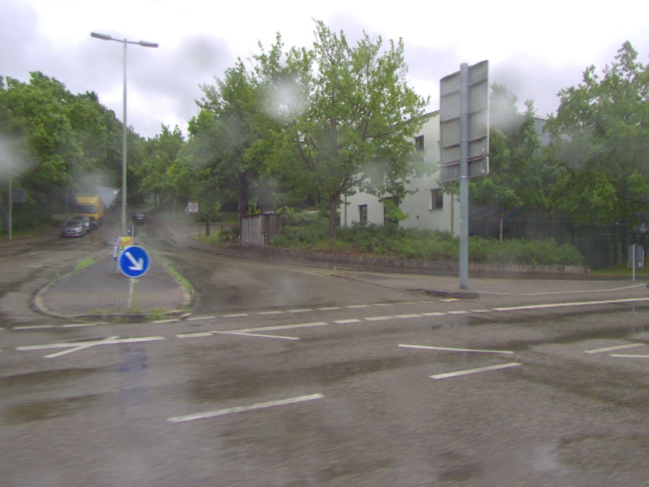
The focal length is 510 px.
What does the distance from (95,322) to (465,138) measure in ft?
34.6

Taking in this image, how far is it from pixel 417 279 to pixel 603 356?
948 centimetres

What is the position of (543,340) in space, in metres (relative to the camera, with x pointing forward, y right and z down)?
(7.57, 3.18, 1.36)

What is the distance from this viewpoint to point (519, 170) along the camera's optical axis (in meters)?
27.4

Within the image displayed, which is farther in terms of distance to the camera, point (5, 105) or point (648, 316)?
point (5, 105)

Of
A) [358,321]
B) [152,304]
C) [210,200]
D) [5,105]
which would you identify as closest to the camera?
[358,321]

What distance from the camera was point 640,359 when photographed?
21.8 ft

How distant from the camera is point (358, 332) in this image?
25.4 feet

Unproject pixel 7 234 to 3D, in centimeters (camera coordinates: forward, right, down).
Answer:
(3693, -2362, -65)

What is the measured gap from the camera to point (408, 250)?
2853cm

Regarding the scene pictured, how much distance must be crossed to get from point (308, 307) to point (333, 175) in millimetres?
19030

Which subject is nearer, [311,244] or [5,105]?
[311,244]

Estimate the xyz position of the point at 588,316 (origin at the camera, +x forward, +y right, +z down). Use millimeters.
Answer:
(10110, 5107, 1350)

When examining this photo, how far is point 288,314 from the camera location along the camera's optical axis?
31.3 ft

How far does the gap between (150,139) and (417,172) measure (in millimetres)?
58136

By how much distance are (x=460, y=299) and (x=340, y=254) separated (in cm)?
1693

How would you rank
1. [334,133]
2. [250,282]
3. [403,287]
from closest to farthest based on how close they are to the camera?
[403,287]
[250,282]
[334,133]

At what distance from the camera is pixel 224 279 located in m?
10.2

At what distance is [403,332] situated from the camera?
8.04 metres

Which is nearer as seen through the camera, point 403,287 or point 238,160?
point 403,287

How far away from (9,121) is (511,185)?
32.4m

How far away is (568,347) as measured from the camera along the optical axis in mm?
7240

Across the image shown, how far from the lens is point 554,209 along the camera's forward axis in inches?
1333
